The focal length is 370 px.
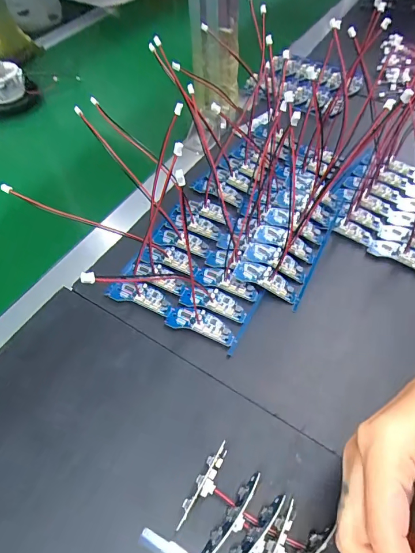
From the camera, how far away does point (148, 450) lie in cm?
29.1

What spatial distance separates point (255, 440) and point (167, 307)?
0.461ft

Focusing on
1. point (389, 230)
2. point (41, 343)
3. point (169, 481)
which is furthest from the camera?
point (389, 230)

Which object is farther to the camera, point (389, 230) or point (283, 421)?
point (389, 230)

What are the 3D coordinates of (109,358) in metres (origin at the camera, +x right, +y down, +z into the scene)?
(-0.089, 0.074, 0.336)

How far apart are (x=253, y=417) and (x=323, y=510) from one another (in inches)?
3.05

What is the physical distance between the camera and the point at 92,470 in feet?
0.936

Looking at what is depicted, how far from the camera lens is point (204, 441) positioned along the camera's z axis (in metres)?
0.292

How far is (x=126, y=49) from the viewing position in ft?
2.709

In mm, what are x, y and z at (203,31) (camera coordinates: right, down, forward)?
(-4, -260, 393)

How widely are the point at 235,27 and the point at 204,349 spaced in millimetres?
355

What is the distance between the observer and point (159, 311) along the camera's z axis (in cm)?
35.4

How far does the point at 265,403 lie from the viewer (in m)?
0.306

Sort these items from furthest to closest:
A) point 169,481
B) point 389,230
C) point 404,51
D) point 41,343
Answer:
point 404,51 > point 389,230 > point 41,343 > point 169,481

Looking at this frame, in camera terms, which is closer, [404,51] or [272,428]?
[272,428]

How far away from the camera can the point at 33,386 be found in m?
0.322

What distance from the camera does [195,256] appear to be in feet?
1.287

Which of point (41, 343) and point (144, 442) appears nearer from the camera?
point (144, 442)

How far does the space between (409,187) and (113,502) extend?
44.1 cm

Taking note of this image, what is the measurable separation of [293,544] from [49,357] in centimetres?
24.4

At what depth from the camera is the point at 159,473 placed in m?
0.280

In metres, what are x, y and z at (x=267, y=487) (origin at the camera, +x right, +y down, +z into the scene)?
(0.044, 0.154, 0.272)

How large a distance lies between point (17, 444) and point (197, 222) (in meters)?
0.265
